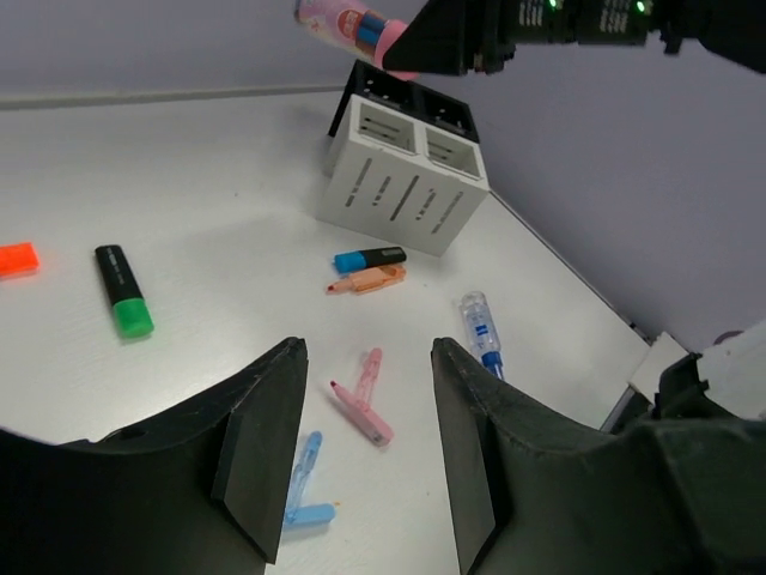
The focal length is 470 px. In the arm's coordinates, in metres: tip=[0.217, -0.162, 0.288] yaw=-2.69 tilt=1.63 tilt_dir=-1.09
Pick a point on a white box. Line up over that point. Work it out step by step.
White box: pixel (408, 185)
Spot straight below the gripper: (228, 558)
Offset right in the image ~ 0.111 m
Offset up in the image ~ 0.395 m
Image right, in the arm's axes = (cos(yaw), sin(yaw)) = (cos(-2.69), sin(-2.69)) = (-0.900, -0.436)
Image up, in the arm's axes = (-sin(yaw), cos(yaw)) = (0.436, -0.900)
Move = offset right * image right + offset up * image up = 0.111 * (-0.900, -0.436) + 0.395 * (0.436, -0.900) = (0.072, -0.404) m
New position = tip + move = (0.217, -0.162) + (0.072, -0.404) = (0.289, -0.566) m
Distance to move = sqrt(0.072**2 + (-0.404)**2) = 0.410 m
Lined up before moving (within 0.02 m)? 0.410 >= 0.02, so no
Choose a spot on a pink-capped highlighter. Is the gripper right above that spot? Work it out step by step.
Pink-capped highlighter: pixel (360, 412)
Spot straight below the gripper: (228, 558)
Offset right in the image ~ 0.091 m
Offset up in the image ~ 0.129 m
Image right, in the arm's axes = (cos(yaw), sin(yaw)) = (cos(-2.69), sin(-2.69)) = (-0.900, -0.436)
Image up, in the arm's axes = (-sin(yaw), cos(yaw)) = (0.436, -0.900)
Move = offset right * image right + offset up * image up = 0.091 * (-0.900, -0.436) + 0.129 * (0.436, -0.900) = (-0.026, -0.156) m
New position = tip + move = (0.217, -0.162) + (-0.026, -0.156) = (0.191, -0.318) m
Distance to move = sqrt((-0.026)**2 + (-0.156)**2) = 0.158 m
Lined up (within 0.02 m)? 0.158 >= 0.02, so no
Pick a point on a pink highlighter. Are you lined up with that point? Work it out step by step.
Pink highlighter: pixel (347, 24)
Spot straight below the gripper: (228, 558)
Offset right in the image ~ -0.020 m, after correcting for the viewing angle (in raw pixels, the point is right of the landing spot)
Offset up in the image ~ 0.356 m
Image right, in the arm's axes = (cos(yaw), sin(yaw)) = (cos(-2.69), sin(-2.69)) = (-0.900, -0.436)
Image up, in the arm's axes = (-sin(yaw), cos(yaw)) = (0.436, -0.900)
Move = offset right * image right + offset up * image up = -0.020 * (-0.900, -0.436) + 0.356 * (0.436, -0.900) = (0.173, -0.312) m
New position = tip + move = (0.217, -0.162) + (0.173, -0.312) = (0.390, -0.474) m
Distance to move = sqrt(0.173**2 + (-0.312)**2) = 0.357 m
Lined up (within 0.02 m)? 0.357 >= 0.02, so no
